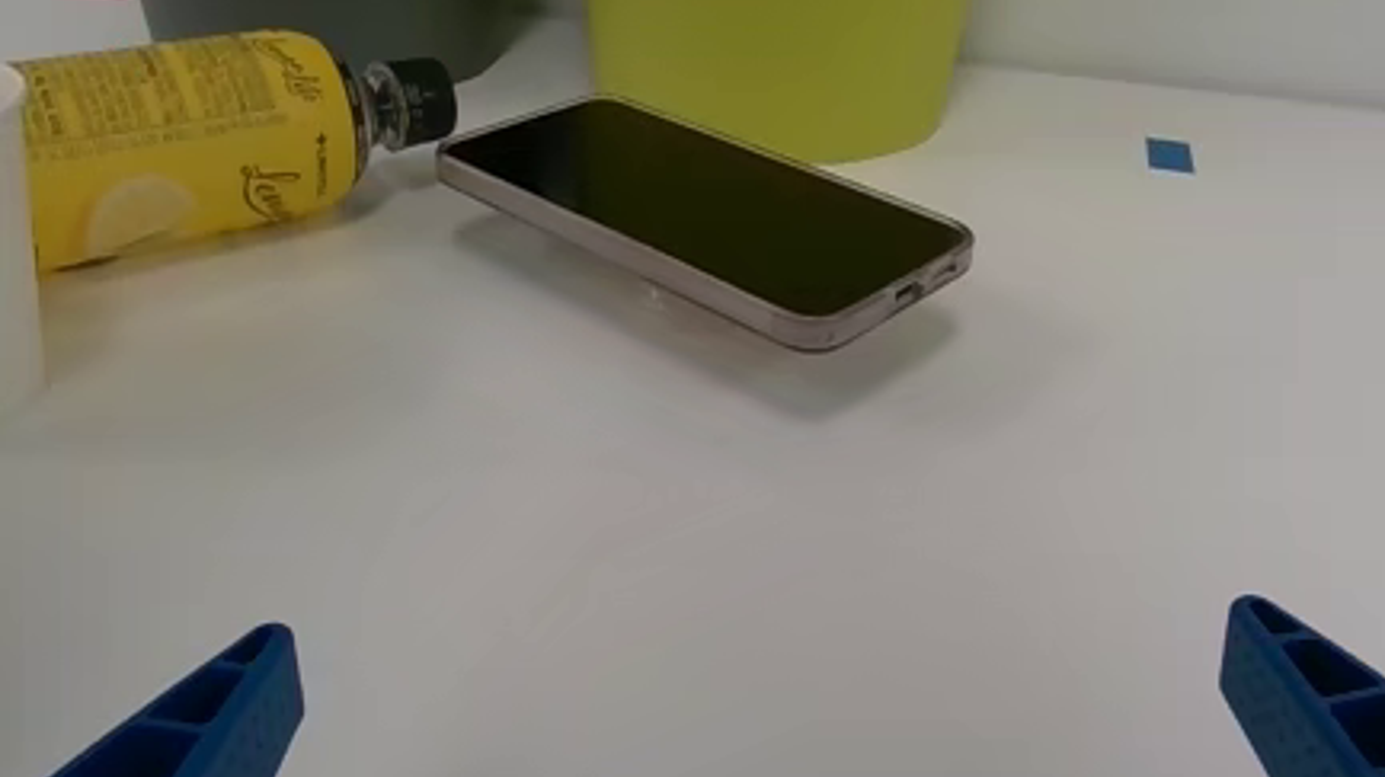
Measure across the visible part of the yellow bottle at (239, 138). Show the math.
Real span ≈ 6.4 cm
Edge pixels: (225, 36), (253, 233)
Apparent span = sqrt((253 - 225)^2 + (233 - 36)^2) = 199 px
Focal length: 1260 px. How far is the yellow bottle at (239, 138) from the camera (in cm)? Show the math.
Distance from the camera = focal length * real span / apparent span = 1260 * 6.4 / 199 = 40.5 cm
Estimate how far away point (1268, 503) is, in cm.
32.4
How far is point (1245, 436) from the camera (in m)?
0.351
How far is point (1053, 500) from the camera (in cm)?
32.0
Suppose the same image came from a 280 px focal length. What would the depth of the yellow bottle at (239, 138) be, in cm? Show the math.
Distance from the camera = focal length * real span / apparent span = 280 * 6.4 / 199 = 9.0 cm
